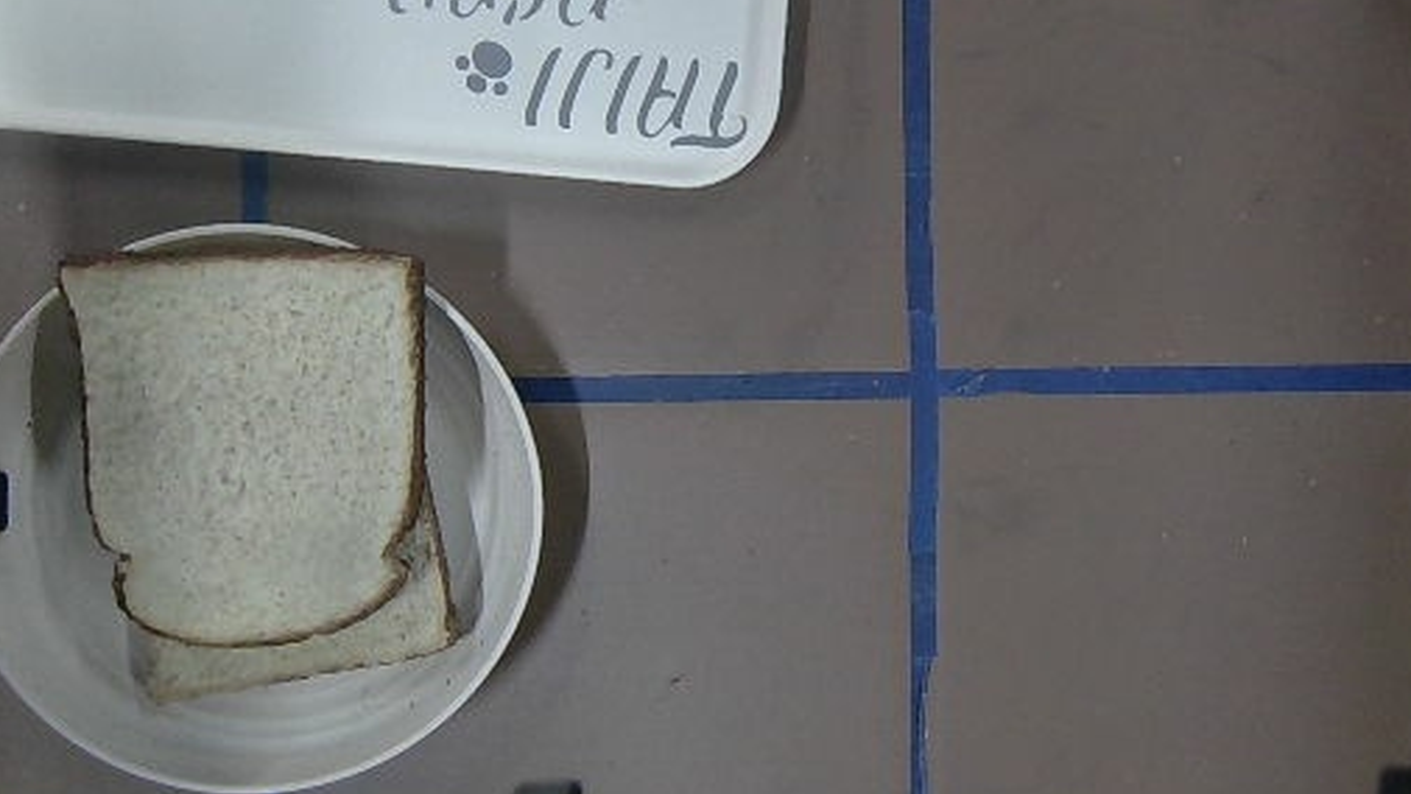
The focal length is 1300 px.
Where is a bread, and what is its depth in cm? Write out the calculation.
Pixel: (252, 384)
Edge pixels: (240, 255), (250, 643)
Size in pixels = sqrt((250 - 240)^2 + (643 - 255)^2) = 388 px
Physical size: about 13.5 cm
Depth = focal length * physical size / size in pixels = 1300 * 13.5 / 388 = 45.2 cm
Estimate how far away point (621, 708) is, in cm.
48.4
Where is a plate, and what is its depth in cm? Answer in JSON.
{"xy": [54, 630], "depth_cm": 46.8}
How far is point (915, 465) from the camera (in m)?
0.48
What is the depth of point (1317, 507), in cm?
47.8
